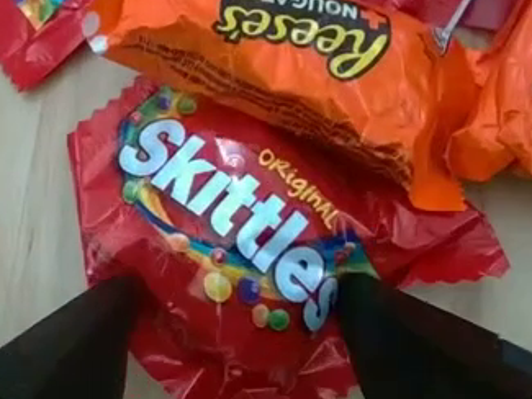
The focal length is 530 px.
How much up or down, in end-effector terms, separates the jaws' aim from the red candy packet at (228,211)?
2.1 centimetres up

